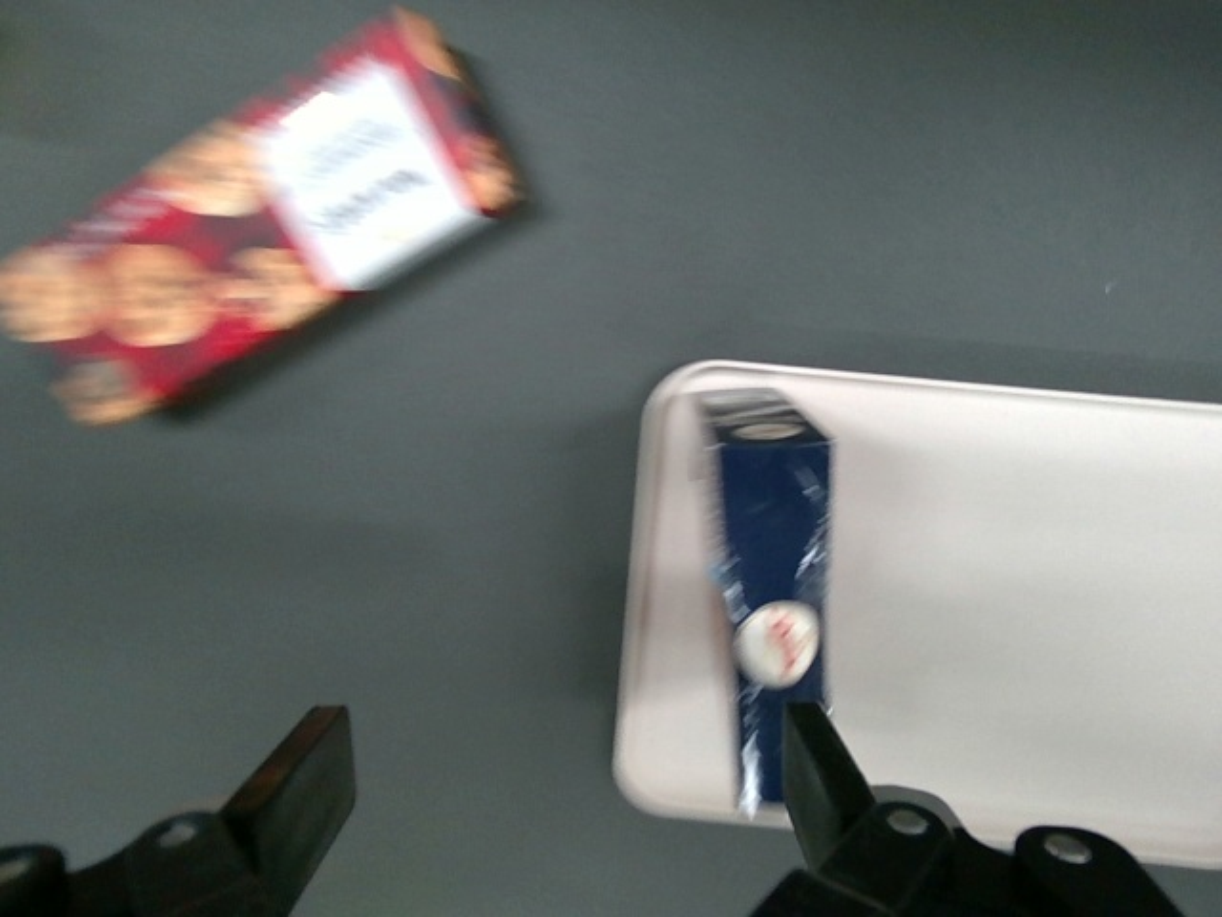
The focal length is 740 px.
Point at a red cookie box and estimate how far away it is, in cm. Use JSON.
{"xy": [260, 213], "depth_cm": 31.4}
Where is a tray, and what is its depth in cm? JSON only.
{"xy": [1033, 593], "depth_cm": 37.0}
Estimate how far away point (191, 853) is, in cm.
10.0
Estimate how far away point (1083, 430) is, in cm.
34.8
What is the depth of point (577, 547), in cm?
38.3
